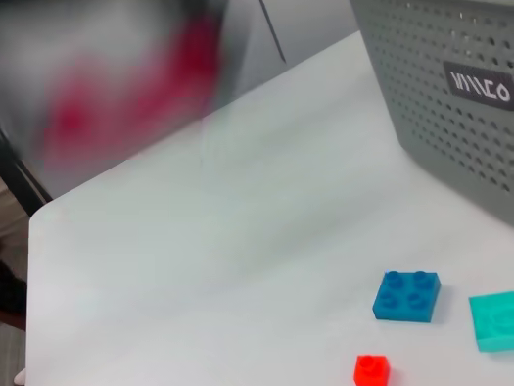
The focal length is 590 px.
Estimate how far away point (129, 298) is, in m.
0.49
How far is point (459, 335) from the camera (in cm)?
32.2
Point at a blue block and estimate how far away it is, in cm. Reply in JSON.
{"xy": [406, 297], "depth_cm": 34.6}
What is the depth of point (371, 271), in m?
0.39
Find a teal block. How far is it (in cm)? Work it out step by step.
Pixel: (494, 321)
Endpoints: (491, 294), (496, 352)
Size in the image = sqrt((496 - 491)^2 + (352 - 294)^2) = 58 px
Actual size ≈ 3.2 cm
Distance = focal length * actual size / size in the image = 590 * 3.2 / 58 = 32.6 cm
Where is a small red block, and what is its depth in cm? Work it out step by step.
Pixel: (371, 371)
Endpoints: (353, 372), (390, 372)
Size in the image = 390 - 353 = 37 px
Actual size ≈ 1.9 cm
Distance = focal length * actual size / size in the image = 590 * 1.9 / 37 = 30.3 cm
